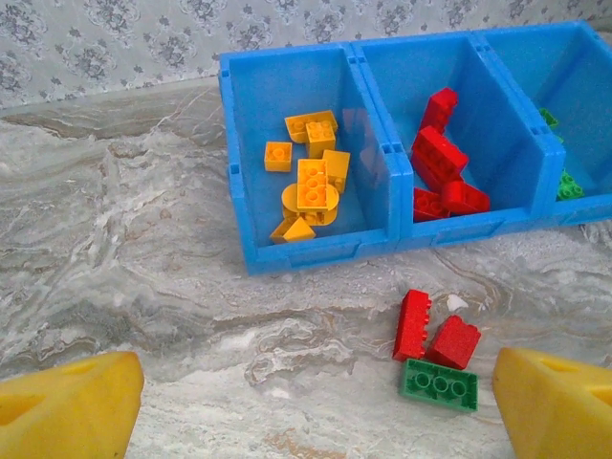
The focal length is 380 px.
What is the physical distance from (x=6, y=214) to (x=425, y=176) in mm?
504

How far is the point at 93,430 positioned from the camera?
0.074m

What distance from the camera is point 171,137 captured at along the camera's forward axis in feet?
1.666

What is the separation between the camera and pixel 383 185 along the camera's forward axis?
0.354 metres

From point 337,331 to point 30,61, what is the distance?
54.6 cm

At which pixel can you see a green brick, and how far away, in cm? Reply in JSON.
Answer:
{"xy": [439, 384], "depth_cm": 33.7}

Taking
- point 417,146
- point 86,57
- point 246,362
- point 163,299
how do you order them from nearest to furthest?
1. point 246,362
2. point 163,299
3. point 417,146
4. point 86,57

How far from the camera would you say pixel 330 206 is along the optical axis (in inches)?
16.14

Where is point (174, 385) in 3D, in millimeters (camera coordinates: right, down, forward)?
(-127, 145, 347)

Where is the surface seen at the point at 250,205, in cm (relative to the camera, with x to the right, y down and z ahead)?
(-6.3, -2.6, 38.9)

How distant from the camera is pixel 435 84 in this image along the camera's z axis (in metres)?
0.492

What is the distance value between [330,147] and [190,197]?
18.1cm

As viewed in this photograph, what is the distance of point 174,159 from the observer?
0.488 metres

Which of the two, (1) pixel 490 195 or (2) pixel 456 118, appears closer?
(1) pixel 490 195

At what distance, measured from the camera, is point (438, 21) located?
2.043ft

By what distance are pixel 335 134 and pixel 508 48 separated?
0.787 feet

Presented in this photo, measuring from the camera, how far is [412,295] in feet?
1.195

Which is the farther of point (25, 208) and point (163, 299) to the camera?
point (25, 208)
